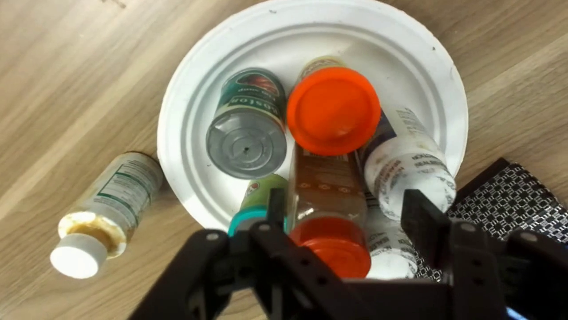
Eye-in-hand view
Not the length, the width: how wide is the green can located at (245, 138) in millimetres? Roughly is fine. Spell it out.
Answer: thirty-nine millimetres
Tell me how far into the scene the green can located at (245, 138) sits, measured from the camera. (Unit: millimetres) Roughly is fine. Spell it out.
Answer: one hundred seventy-four millimetres
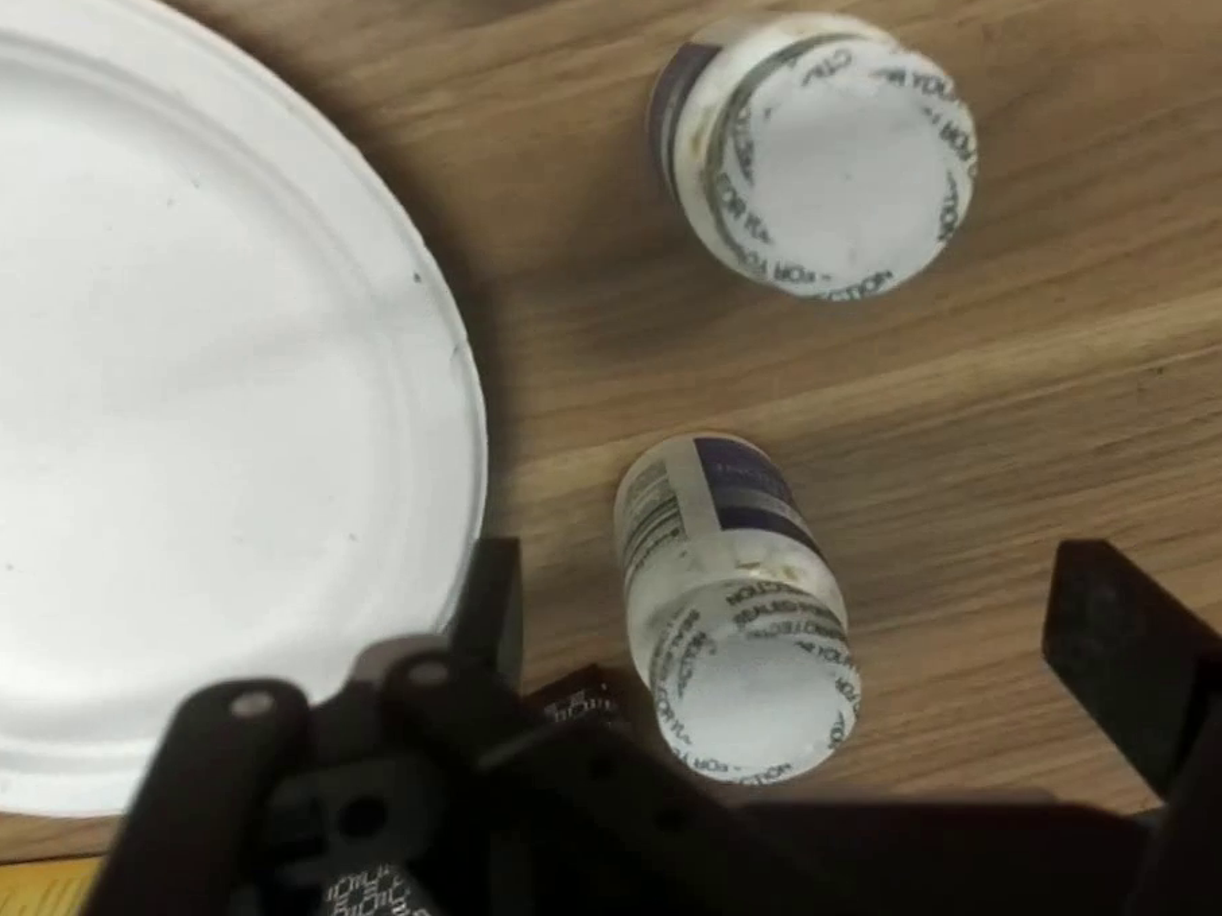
Not the length, the width: how wide is the white bottle located at (738, 624) in millimetres? Roughly is fine. Spell it out.
Answer: forty-four millimetres
Tell me how far into the scene the white bottle located at (738, 624) sits, measured from the camera. (Unit: millimetres) Roughly is fine. Spell it out.
Answer: one hundred eighty-seven millimetres
